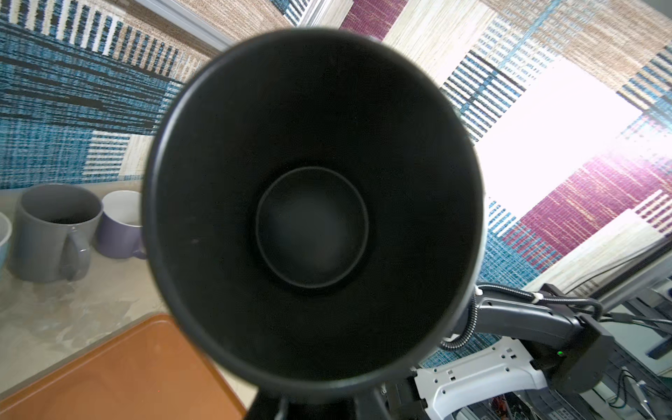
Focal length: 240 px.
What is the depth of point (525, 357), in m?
0.383
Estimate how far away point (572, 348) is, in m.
0.342
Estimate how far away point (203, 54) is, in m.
0.545
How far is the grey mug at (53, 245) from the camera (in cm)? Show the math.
Physical size: about 13.4 cm
Endpoints: (49, 281), (62, 184)
Size in the image = sqrt((62 - 49)^2 + (281 - 184)^2) = 98 px
Distance from the camera = focal length * physical size / size in the image = 240 * 13.4 / 98 = 32.8 cm
